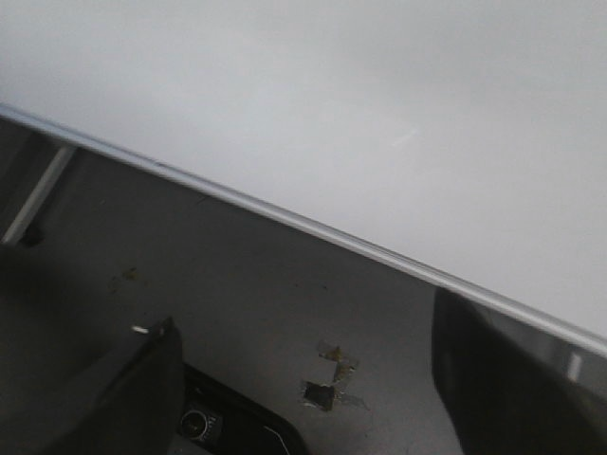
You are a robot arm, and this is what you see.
Query: Checking: how far is point (460, 318) from my camera right now?
Result: 10.3 cm
Query: Give the depth of point (367, 163) relative to the camera.
Result: 36.4 cm
Query: Point (367, 163) and point (91, 246): distance?
Result: 100.1 cm
Query: How much distance separates the camera from point (64, 351)?
Result: 108.7 cm
Query: Length of the straight line joining point (225, 249) and point (422, 155)?
Result: 85.5 cm
Query: the depth at point (91, 246)?
Result: 117.6 cm
Query: depth of point (225, 249)
Result: 114.1 cm
Query: Estimate how far from the lens point (185, 59) is.
Result: 37.3 cm
